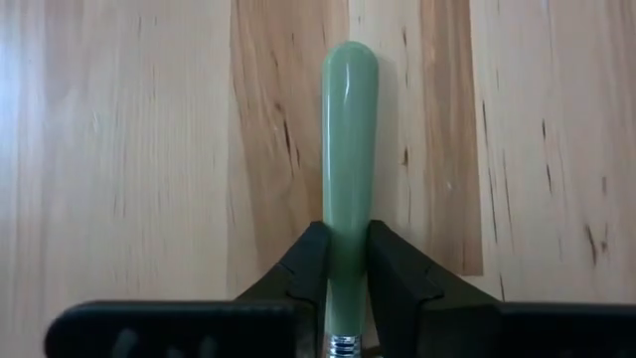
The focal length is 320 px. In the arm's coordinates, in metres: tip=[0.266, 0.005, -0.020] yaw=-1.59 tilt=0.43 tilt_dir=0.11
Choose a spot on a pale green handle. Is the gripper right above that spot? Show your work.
Pale green handle: at (350, 66)
Where the gripper would land: (350, 238)
Error right in the picture ≈ 0.000 m
Error up in the picture ≈ 0.051 m
Picture right, in the arm's axes = (cos(yaw), sin(yaw)) = (cos(-1.59), sin(-1.59)) = (-0.019, -1.000)
Picture up, in the arm's axes = (-sin(yaw), cos(yaw)) = (1.000, -0.019)
Move = error right × picture right + error up × picture up = 0.000 × (-0.019, -1.000) + 0.051 × (1.000, -0.019) = (0.051, -0.001) m
New position = tip + move = (0.266, 0.005) + (0.051, -0.001) = (0.317, 0.004) m
Length of the move = √(0.051² + (-0.001)²) = 0.051 m
Lined up (within 0.02 m)? 0.051 ≥ 0.02, so no
